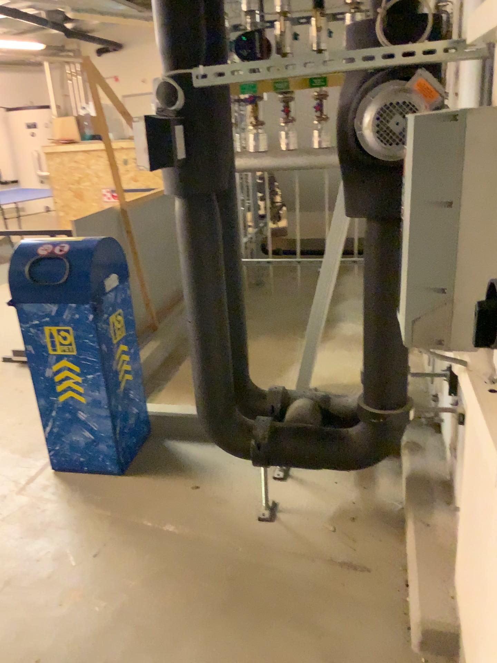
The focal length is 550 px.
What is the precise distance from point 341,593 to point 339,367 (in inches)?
71.6

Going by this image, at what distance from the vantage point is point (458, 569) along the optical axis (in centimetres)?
150

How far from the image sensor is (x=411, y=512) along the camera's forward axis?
204 centimetres

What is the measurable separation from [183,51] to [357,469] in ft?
5.19

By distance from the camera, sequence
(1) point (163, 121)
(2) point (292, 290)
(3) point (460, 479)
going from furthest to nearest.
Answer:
(2) point (292, 290) → (1) point (163, 121) → (3) point (460, 479)

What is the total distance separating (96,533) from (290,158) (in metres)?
2.44

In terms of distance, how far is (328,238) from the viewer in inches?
107

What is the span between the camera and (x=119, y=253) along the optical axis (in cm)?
242

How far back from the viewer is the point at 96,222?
385 centimetres

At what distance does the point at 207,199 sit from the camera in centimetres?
183

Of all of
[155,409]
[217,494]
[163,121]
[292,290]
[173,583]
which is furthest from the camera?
[292,290]

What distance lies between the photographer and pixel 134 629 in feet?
5.82

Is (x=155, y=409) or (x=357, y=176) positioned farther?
(x=155, y=409)

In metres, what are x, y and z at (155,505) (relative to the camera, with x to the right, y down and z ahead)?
(-0.40, 0.78, 2.36)

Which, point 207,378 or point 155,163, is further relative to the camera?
point 207,378

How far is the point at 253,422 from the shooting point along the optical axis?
2.20 meters

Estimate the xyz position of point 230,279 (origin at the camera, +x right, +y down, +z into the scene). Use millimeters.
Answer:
(-64, -168, 2070)

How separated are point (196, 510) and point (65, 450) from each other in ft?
2.43

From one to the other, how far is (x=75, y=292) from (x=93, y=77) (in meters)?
2.08

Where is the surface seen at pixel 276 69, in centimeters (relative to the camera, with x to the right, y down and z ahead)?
(8, -68, 147)

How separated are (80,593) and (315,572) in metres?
0.83

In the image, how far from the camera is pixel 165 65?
5.33 feet

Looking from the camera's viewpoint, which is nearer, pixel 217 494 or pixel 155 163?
pixel 155 163
